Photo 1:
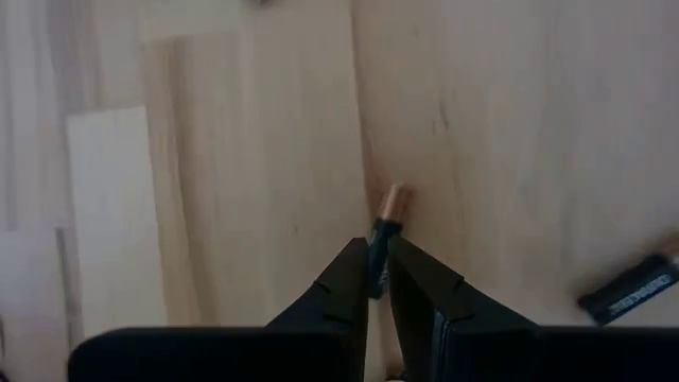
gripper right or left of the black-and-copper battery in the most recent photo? Left.
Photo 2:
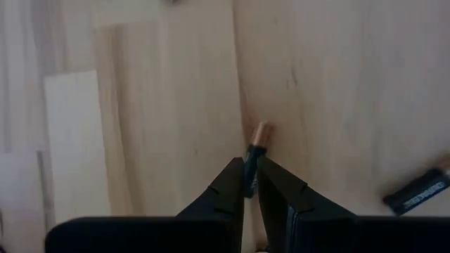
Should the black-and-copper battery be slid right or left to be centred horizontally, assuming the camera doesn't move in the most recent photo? Left.
